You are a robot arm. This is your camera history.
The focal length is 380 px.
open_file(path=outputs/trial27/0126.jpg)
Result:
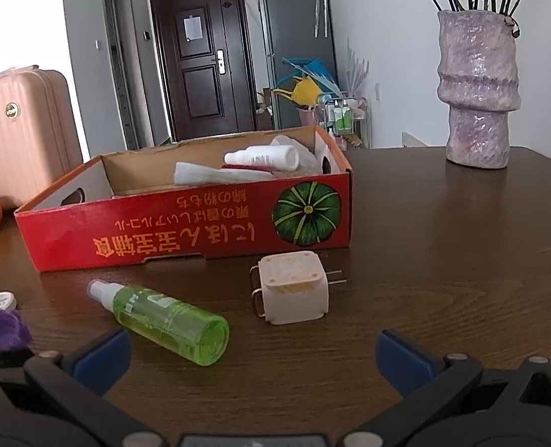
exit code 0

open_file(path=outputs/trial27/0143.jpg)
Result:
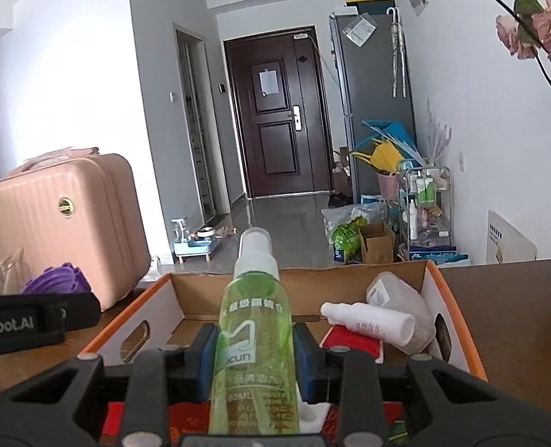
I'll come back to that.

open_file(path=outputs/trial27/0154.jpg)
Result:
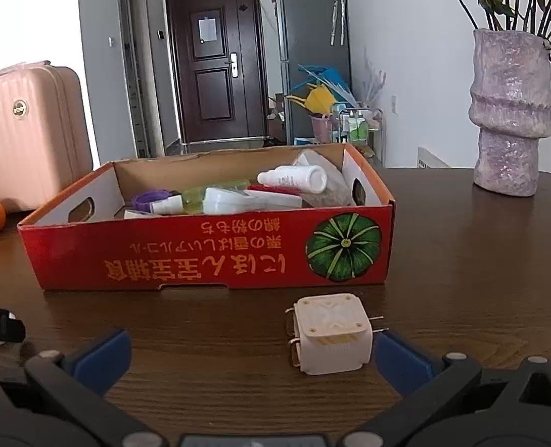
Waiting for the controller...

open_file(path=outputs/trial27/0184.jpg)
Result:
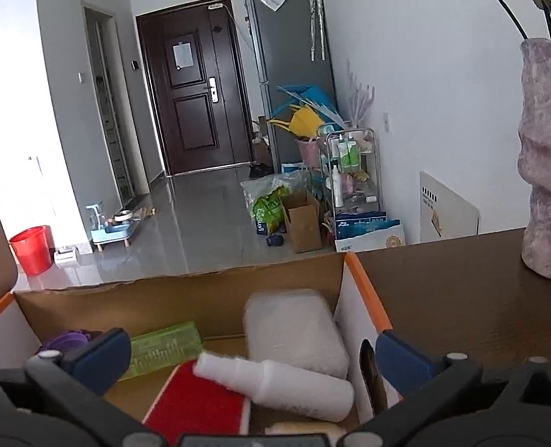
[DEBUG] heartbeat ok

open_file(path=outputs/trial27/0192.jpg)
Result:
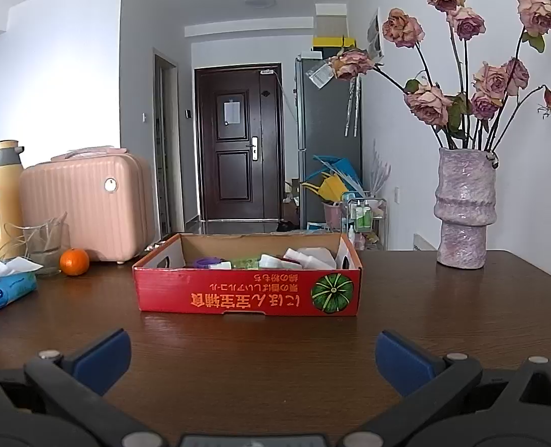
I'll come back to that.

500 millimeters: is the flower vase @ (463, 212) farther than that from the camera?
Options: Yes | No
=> Yes
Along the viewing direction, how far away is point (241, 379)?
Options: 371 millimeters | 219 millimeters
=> 371 millimeters
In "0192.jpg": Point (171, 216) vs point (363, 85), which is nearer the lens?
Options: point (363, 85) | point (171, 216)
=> point (363, 85)
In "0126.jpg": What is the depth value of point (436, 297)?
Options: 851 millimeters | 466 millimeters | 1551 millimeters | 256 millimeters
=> 256 millimeters
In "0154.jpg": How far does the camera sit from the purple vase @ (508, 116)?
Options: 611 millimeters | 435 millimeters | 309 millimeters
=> 435 millimeters
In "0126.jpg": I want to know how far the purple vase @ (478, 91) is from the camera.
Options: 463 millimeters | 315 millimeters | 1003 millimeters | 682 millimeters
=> 463 millimeters
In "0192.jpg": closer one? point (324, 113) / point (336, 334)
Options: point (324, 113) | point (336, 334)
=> point (336, 334)
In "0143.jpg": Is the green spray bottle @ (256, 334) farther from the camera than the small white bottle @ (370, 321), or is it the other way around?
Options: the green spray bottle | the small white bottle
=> the small white bottle
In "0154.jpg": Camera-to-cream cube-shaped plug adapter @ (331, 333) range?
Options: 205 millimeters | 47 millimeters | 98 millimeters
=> 205 millimeters
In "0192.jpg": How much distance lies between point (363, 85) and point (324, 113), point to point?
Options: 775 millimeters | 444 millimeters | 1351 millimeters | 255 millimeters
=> 444 millimeters
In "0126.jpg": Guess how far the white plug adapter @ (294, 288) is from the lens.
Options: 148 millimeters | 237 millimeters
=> 237 millimeters
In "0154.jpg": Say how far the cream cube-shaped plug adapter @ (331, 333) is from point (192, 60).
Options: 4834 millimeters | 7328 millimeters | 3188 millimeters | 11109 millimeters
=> 4834 millimeters
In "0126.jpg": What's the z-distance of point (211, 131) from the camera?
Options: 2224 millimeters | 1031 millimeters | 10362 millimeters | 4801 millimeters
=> 4801 millimeters
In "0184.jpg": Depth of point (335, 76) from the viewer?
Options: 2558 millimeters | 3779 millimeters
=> 2558 millimeters
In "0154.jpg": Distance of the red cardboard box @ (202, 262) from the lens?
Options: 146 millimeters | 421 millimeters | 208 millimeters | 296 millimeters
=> 296 millimeters
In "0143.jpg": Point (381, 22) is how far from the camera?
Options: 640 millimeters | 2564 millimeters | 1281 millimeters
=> 2564 millimeters
